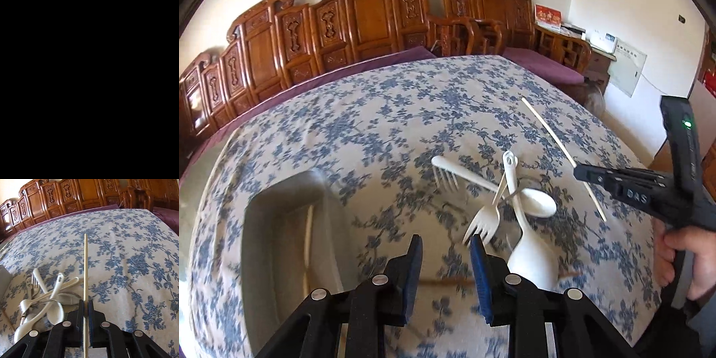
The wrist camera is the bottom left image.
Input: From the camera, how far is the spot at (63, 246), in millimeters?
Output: approximately 323 mm
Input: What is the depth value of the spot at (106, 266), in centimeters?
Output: approximately 22.1 cm
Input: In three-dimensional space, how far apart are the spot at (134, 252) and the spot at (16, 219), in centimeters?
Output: approximately 177.4 cm
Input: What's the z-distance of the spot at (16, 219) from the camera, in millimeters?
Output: approximately 1239 mm
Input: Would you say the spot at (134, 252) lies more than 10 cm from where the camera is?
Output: yes
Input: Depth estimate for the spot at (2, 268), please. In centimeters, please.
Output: approximately 23.8 cm
